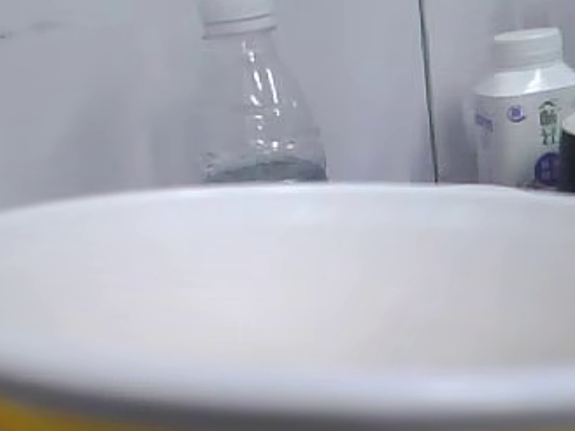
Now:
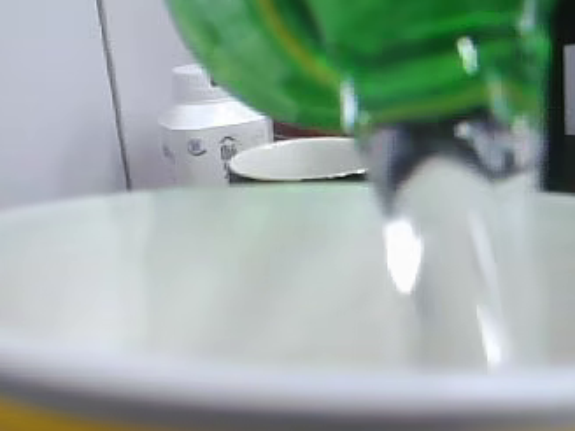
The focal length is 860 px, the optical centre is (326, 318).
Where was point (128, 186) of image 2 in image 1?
[433, 155]
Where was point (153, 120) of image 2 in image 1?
[465, 89]
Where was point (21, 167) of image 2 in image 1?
[345, 137]
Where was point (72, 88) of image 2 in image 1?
[392, 61]
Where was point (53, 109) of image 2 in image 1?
[374, 82]
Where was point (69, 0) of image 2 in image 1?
out of view
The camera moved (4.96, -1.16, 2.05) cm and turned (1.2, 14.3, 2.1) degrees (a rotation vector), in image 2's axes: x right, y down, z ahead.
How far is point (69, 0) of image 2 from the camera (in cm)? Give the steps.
Match in image 1: out of view, so can't triangulate
Depth by eye ≈ 48.7 cm
